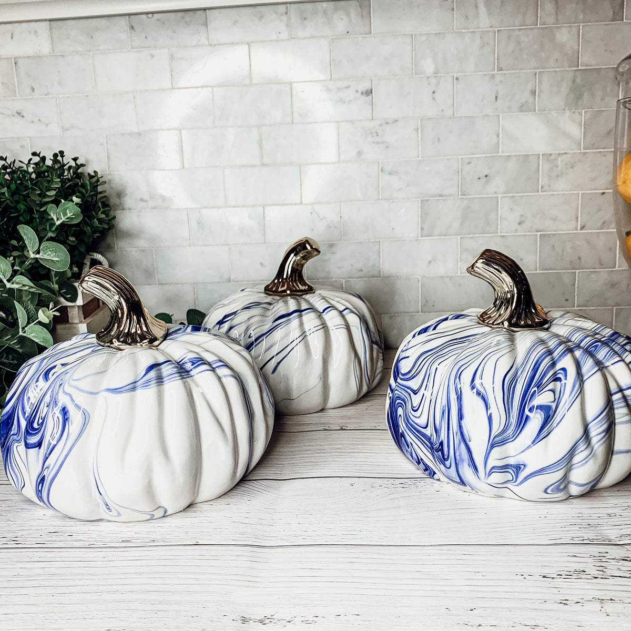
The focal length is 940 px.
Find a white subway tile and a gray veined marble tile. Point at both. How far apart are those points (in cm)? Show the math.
White subway tile: at (371, 56), depth ≈ 177.9 cm
Gray veined marble tile: at (537, 48), depth ≈ 176.0 cm
Difference in the image plane ≈ 31.0 cm
Depth difference = 177.9 − 176.0 = 1.9 cm
Straight-line distance = √(difference in the image plane² + depth difference²) = √(31.0² + 1.9²) = 31.1 cm
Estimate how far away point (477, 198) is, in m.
1.837
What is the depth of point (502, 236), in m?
1.853
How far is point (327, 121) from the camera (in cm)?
181.2
